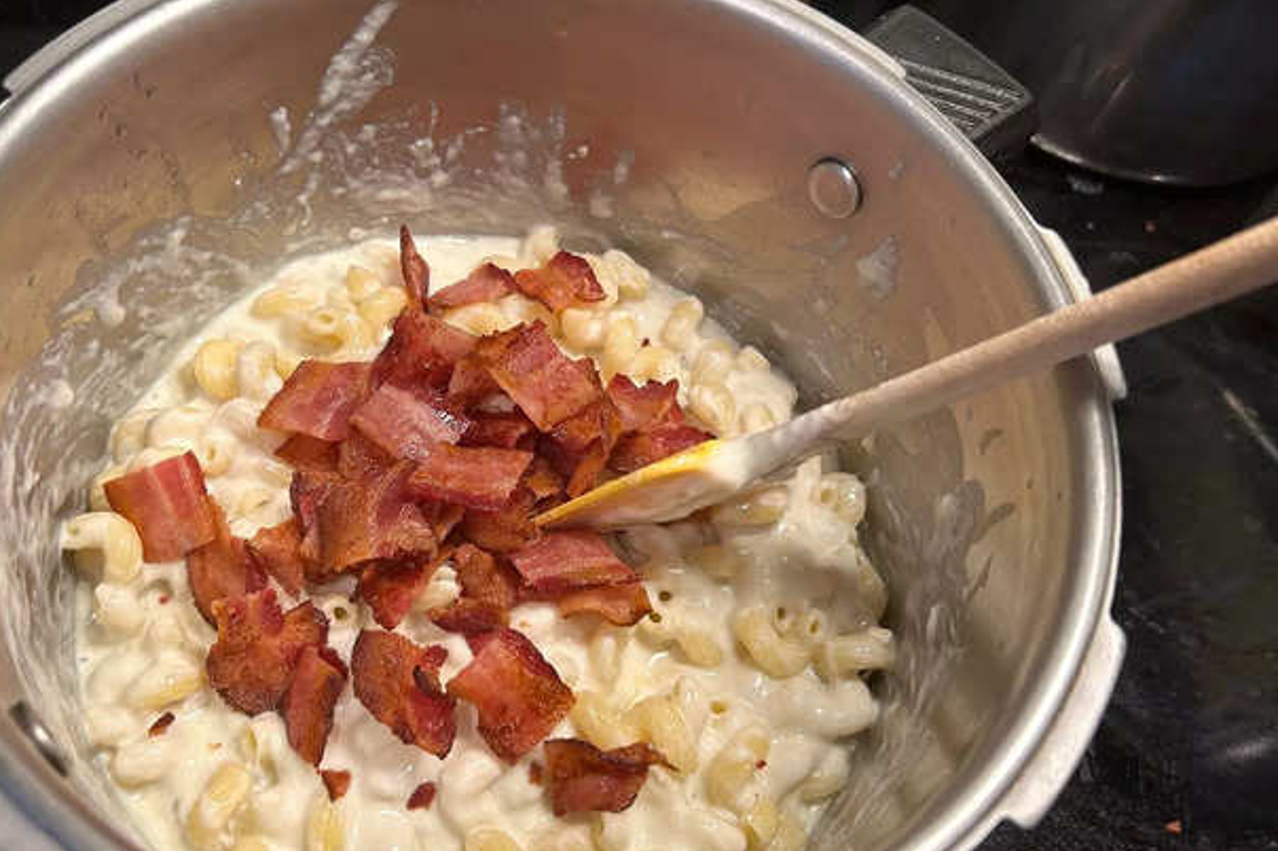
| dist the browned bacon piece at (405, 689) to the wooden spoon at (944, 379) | 0.130 metres |
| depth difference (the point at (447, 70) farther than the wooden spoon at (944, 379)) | 0.085 metres |
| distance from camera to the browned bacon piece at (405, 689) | 0.383 metres |
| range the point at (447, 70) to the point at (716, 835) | 0.194 metres |
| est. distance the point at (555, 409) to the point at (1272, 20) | 0.220 metres |
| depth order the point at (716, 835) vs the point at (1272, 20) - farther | the point at (1272, 20) |
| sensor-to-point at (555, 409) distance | 0.412 metres |
